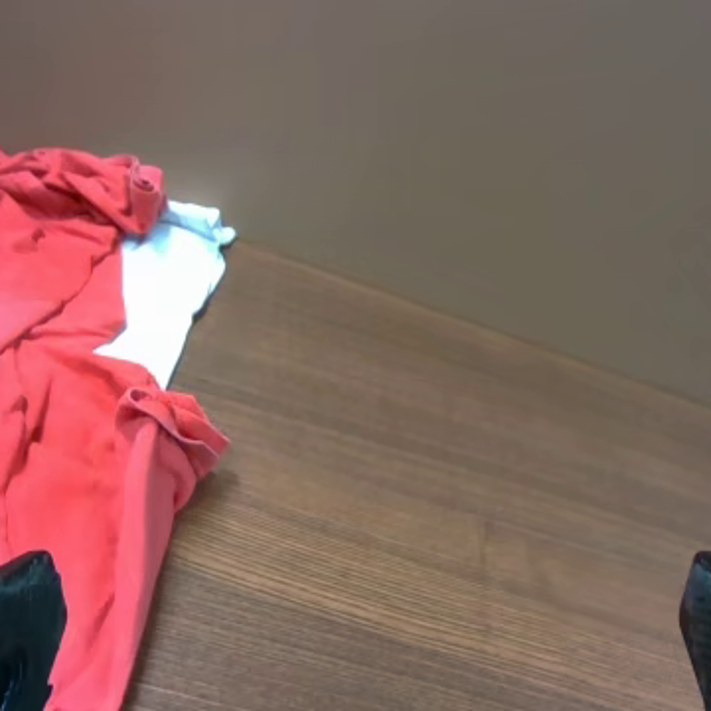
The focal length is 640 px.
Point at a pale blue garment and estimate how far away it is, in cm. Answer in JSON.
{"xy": [172, 259], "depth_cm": 50.3}
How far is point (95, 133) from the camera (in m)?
0.575
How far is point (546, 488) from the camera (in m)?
0.434
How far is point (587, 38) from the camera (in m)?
0.489
